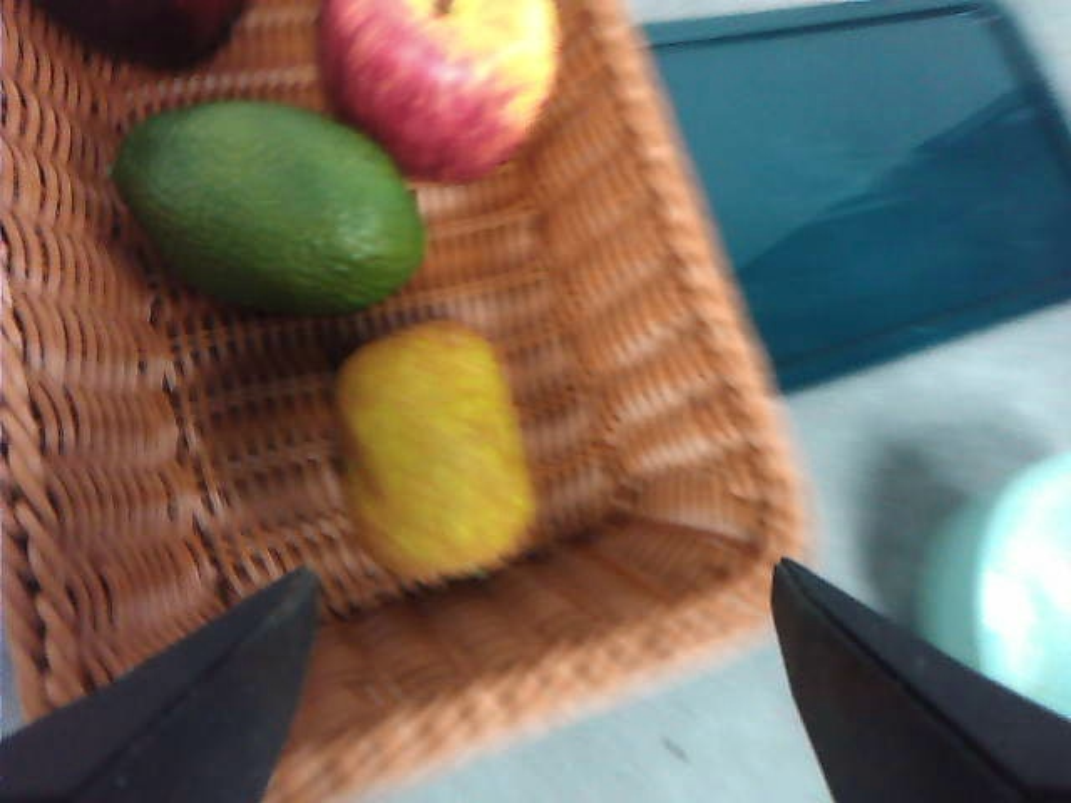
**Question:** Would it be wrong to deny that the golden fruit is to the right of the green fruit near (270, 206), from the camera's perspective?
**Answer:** yes

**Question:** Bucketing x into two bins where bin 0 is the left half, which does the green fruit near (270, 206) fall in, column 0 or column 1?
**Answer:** column 0

